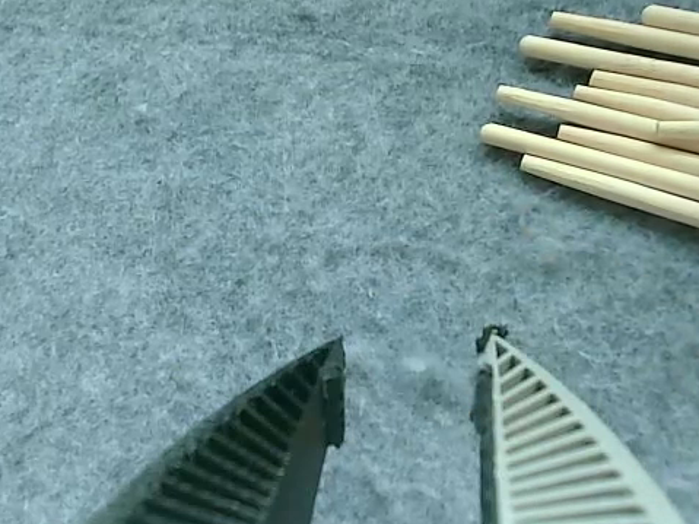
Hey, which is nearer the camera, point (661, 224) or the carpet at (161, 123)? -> point (661, 224)
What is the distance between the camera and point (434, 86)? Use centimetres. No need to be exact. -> 19 centimetres
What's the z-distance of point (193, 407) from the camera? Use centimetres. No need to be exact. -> 18 centimetres
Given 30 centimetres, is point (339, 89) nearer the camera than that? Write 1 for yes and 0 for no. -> 1
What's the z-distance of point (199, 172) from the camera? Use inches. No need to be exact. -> 8 inches
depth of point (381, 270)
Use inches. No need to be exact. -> 7 inches
